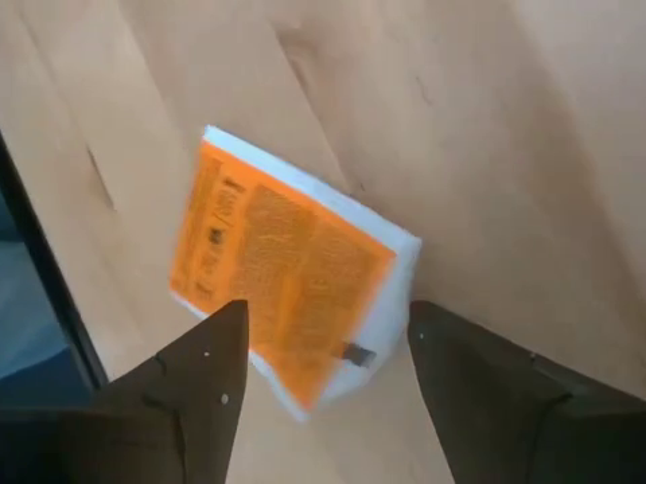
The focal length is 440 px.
**Question:** What's the camera depth reading for the orange-and-white tea packet near (284, 274)?
A) 2 inches B) 3 inches C) 5 inches
**Answer:** C

**Question:** Relative to the TCP, is the orange-and-white tea packet near (284, 274) off to the right?
A) Yes B) No
**Answer:** B

